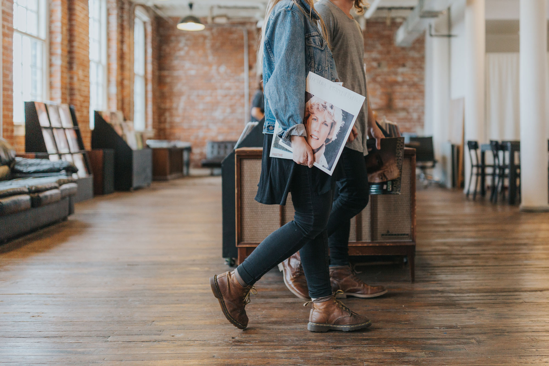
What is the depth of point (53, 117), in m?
6.133
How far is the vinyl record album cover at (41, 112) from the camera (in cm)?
582.8
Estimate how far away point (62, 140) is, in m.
6.160
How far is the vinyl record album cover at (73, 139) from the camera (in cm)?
648.0
